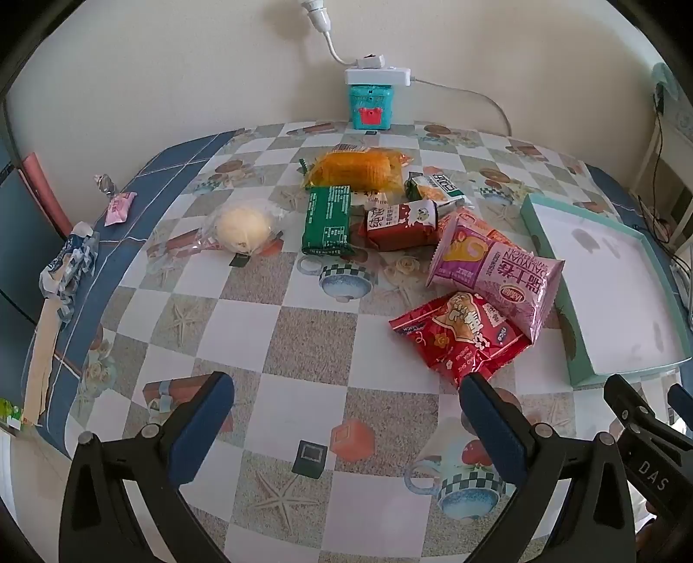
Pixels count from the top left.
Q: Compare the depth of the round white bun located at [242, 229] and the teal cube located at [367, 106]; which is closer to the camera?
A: the round white bun
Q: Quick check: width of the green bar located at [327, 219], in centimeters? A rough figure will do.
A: 4 cm
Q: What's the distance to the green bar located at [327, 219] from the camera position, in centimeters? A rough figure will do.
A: 24 cm
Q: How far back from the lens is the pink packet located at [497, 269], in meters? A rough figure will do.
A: 0.16 m
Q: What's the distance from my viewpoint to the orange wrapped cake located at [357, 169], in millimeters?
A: 257 mm
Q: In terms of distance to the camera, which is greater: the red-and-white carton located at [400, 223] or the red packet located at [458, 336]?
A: the red-and-white carton
